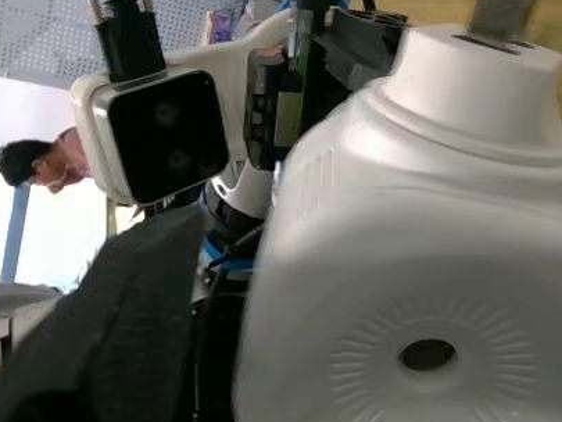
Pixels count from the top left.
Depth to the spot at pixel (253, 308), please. Approximately 81 millimeters.
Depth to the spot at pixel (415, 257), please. Approximately 68 millimeters.
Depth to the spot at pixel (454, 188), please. Approximately 68 millimeters.
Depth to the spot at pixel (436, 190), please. Approximately 68 millimeters.
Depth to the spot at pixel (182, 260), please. Approximately 86 millimeters.
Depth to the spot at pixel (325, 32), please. Approximately 170 millimeters.
